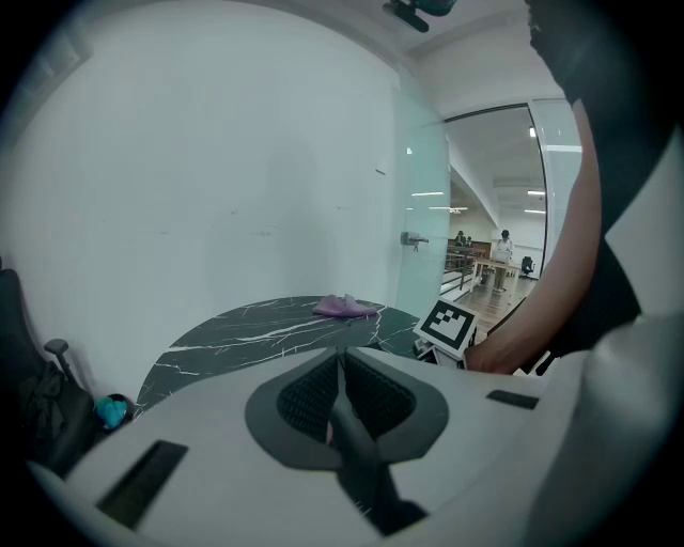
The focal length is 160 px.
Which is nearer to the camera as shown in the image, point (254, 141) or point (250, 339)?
point (250, 339)

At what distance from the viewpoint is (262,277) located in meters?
0.63

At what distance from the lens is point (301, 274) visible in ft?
2.40

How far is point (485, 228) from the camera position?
139.61 inches

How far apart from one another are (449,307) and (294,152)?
30.30 inches

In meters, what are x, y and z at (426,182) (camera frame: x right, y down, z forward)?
(0.658, -0.687, 1.070)

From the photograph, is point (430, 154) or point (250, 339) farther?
point (430, 154)

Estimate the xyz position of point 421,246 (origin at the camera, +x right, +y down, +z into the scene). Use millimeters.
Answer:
(572, -177, 1080)

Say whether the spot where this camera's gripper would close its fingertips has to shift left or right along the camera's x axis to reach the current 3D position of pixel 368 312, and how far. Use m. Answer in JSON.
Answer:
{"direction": "right", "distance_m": 0.090}

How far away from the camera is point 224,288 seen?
1.801 ft

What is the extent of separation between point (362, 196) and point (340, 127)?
38.4 cm

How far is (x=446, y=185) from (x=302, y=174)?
130.3cm

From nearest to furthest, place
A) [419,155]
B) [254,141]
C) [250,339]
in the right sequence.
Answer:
[250,339]
[254,141]
[419,155]

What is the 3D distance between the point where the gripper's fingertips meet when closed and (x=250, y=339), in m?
0.40

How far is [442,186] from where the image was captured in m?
1.19

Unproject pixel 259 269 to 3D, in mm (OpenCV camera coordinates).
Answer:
(-337, -4, 618)

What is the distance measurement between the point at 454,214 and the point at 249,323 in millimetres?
5301

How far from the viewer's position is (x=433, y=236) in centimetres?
123.1

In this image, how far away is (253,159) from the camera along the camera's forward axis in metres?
0.51

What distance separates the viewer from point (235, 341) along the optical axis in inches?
14.49

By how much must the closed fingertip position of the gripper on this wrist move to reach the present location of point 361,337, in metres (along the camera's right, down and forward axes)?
(0.049, 0.136, 0.330)

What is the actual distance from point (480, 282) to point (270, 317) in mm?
4696

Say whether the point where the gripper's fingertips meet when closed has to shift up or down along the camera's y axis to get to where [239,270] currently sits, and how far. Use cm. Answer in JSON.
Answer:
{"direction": "up", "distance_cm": 5.3}

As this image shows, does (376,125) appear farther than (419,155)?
No

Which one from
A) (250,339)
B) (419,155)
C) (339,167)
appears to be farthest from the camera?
(419,155)

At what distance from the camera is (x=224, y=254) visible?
0.53m

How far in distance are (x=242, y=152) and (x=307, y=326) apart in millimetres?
684
